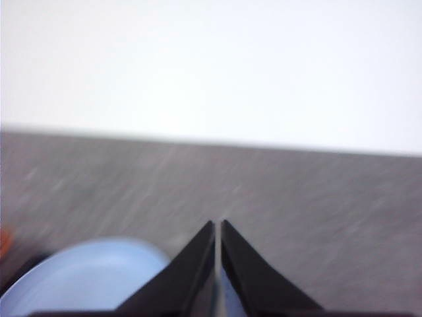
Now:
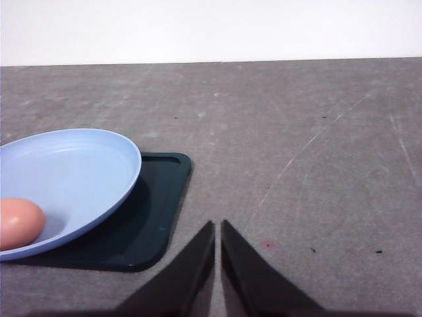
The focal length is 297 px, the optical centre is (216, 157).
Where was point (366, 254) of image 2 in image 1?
out of view
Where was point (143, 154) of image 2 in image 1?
hidden
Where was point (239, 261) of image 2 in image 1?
on the gripper
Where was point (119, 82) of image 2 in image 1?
[144, 165]
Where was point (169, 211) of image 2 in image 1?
out of view
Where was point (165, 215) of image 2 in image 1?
out of view
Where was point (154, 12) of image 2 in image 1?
[181, 100]
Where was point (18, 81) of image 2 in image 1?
[47, 154]
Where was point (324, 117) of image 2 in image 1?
[336, 231]
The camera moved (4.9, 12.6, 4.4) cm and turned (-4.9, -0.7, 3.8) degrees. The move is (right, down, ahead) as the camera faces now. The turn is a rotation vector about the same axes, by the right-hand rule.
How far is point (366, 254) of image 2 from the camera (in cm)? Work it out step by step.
Same point in image 1: out of view, so can't triangulate
Depth by eye ≈ 24.7 cm
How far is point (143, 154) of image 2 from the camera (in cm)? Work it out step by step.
Same point in image 1: hidden, so can't triangulate
Depth by eye ≈ 37.7 cm
